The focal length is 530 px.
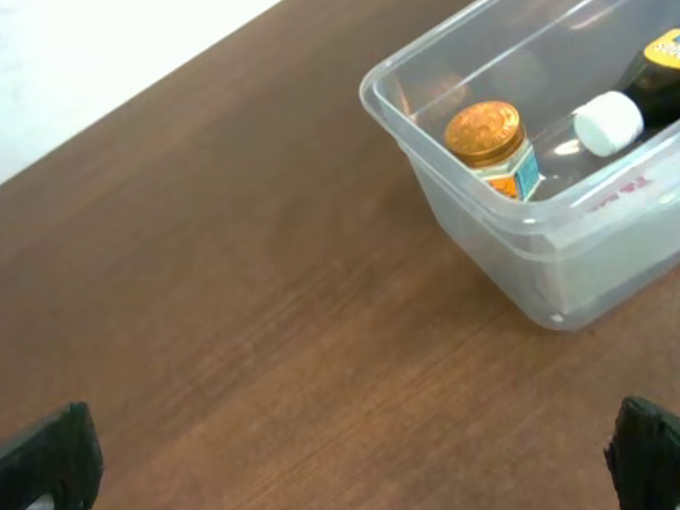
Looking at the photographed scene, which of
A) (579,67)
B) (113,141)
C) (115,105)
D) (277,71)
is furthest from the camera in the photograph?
(115,105)

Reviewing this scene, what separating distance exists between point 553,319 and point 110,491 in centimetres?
24.2

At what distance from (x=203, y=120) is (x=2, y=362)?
25.7 cm

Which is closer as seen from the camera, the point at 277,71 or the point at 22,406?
the point at 22,406

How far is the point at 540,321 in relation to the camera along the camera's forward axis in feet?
0.798

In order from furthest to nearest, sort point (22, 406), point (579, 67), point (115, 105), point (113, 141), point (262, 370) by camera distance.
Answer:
point (115, 105), point (113, 141), point (22, 406), point (579, 67), point (262, 370)

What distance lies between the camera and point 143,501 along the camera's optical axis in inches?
10.80

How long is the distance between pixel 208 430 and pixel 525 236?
0.638 feet

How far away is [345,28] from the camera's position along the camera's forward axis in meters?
0.503

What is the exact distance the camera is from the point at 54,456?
84 millimetres

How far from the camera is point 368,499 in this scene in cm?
23.2

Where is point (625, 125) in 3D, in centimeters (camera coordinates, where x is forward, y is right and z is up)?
(26.6, 14.7, 6.7)

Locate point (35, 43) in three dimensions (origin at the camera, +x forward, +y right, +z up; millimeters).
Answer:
(523, -299, 208)

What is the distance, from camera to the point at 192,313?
0.346 meters

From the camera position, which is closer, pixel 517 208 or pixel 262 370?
pixel 517 208

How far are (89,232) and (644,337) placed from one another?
416mm

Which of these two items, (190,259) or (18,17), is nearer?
(190,259)

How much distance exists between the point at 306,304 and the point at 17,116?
16.97 inches

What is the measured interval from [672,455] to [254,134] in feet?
1.356

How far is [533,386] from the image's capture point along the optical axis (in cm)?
23.3

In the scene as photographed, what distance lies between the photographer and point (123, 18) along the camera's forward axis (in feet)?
1.781

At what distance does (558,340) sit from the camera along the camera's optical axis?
24.1 centimetres

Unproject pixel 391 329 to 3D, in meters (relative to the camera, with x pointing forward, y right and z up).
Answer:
(0.279, 0.027, -0.039)
